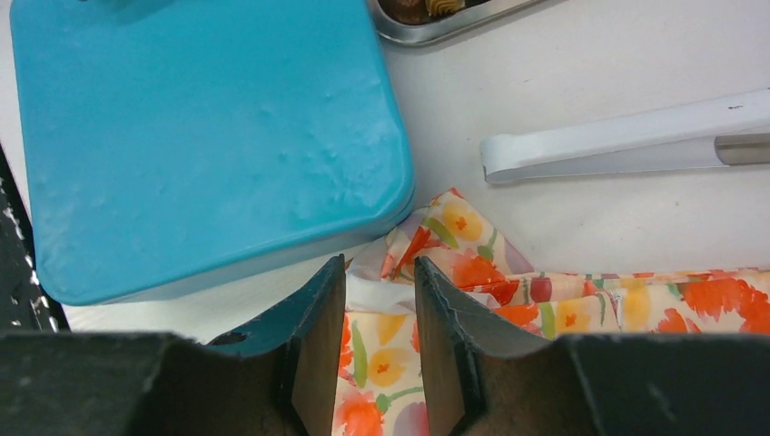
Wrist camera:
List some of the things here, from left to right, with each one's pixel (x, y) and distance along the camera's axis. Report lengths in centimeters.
- blue box: [176, 147], 18.3 cm
- metal tray: [393, 31], 25.0 cm
- metal tongs: [733, 130], 19.8 cm

